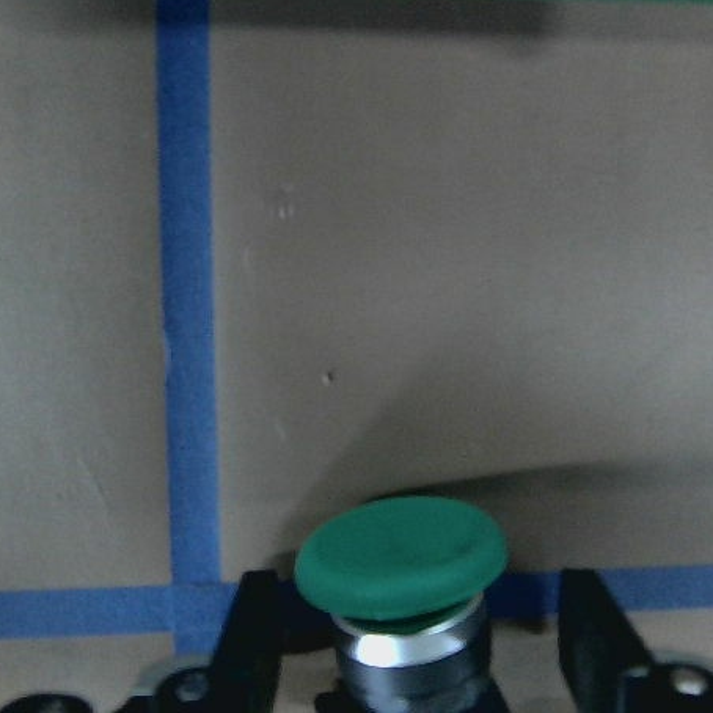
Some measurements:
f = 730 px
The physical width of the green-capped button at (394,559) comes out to 0.038 m.
